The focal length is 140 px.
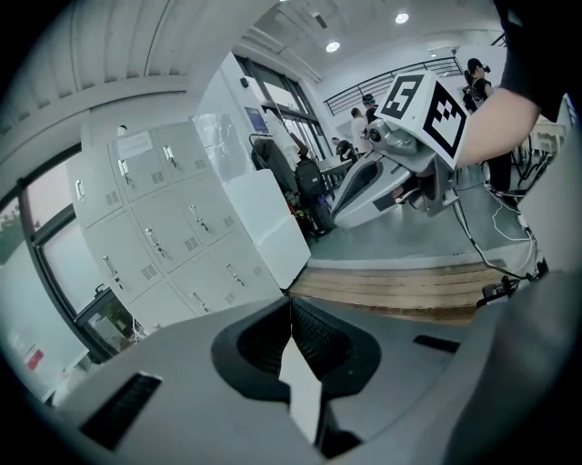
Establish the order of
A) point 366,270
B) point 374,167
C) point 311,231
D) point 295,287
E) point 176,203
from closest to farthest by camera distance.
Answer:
point 374,167 → point 176,203 → point 366,270 → point 295,287 → point 311,231

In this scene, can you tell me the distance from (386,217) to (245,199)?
174.5cm

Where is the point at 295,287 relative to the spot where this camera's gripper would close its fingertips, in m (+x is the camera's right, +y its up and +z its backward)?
(0.047, -0.566, -1.258)

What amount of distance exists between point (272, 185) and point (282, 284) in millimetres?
937

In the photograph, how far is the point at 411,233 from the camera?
113.9 cm

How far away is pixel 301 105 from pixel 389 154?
5.196 m

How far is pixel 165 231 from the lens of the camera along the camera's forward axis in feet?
2.077

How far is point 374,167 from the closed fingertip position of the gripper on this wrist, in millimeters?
179

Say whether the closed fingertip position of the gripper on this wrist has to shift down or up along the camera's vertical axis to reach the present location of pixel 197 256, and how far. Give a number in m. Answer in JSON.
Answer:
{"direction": "down", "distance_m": 0.126}

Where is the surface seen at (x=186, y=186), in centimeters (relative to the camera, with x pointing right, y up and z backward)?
(-65.3, 26.4, -73.8)

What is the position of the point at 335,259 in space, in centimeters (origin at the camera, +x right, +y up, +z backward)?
(46.9, -32.4, -137.1)

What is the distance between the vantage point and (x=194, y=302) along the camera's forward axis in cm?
70.4

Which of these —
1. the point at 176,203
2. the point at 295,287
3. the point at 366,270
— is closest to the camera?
the point at 176,203

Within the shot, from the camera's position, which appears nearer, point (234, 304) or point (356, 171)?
point (356, 171)

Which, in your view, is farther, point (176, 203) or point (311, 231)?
point (311, 231)

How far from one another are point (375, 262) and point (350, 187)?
1204mm

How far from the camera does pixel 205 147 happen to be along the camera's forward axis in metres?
0.882

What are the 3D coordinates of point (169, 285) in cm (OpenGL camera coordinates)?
(-69.3, -33.3, -61.2)

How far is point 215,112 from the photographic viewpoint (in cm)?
129.1

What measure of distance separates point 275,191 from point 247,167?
0.344m

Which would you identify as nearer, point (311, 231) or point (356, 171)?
point (356, 171)

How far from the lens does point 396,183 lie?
0.122 meters

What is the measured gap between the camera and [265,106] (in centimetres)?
228.5

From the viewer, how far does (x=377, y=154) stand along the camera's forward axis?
15.5 cm

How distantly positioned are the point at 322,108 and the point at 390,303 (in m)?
6.034

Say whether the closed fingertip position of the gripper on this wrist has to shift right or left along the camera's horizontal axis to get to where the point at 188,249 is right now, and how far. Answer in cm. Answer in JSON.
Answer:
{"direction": "left", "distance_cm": 62.3}

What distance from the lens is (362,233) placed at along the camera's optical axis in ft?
5.101
